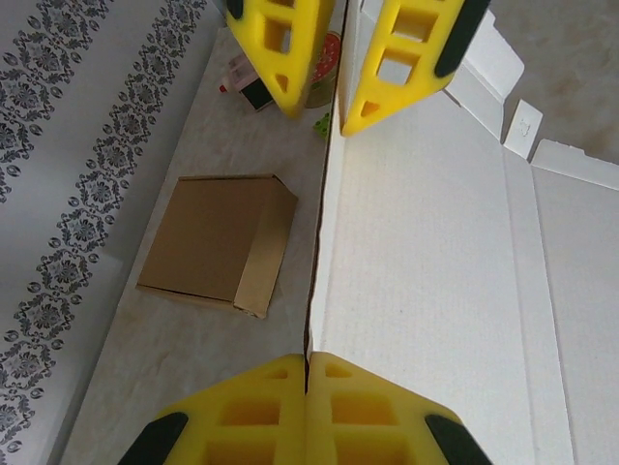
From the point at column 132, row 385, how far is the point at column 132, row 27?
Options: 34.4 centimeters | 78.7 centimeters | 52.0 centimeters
52.0 centimeters
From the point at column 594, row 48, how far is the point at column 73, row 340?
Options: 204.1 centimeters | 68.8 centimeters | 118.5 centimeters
68.8 centimeters
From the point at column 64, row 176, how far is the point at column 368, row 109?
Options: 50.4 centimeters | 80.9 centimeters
50.4 centimeters
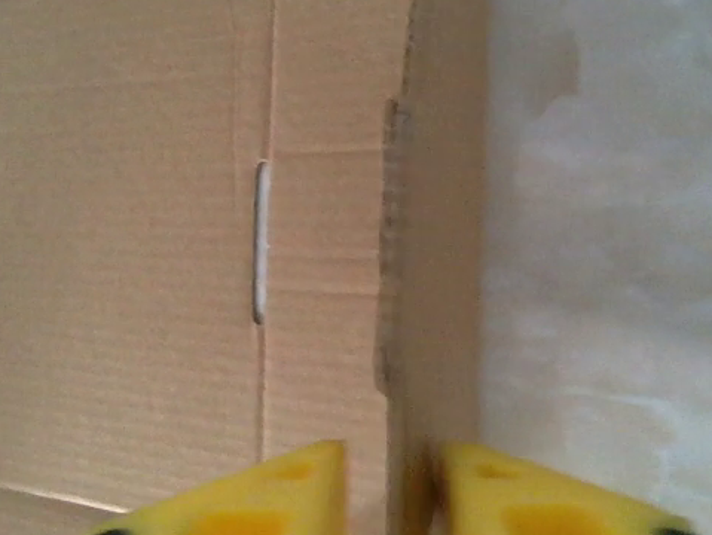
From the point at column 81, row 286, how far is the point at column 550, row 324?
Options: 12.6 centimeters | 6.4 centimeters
12.6 centimeters
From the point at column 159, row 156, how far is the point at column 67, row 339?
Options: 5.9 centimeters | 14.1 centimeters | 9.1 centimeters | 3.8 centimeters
5.9 centimeters
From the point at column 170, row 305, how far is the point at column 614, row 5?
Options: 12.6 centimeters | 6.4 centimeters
12.6 centimeters
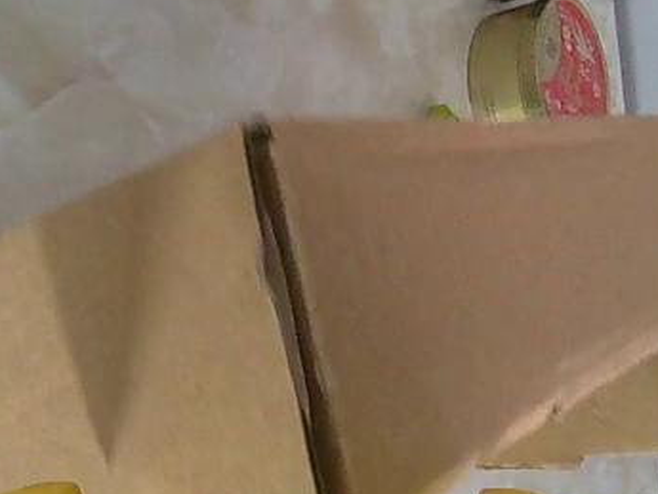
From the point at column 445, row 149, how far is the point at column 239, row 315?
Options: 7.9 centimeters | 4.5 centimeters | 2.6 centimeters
4.5 centimeters
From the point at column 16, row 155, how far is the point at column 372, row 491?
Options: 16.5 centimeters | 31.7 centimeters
16.5 centimeters
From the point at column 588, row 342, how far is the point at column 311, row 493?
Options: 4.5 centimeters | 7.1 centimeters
7.1 centimeters
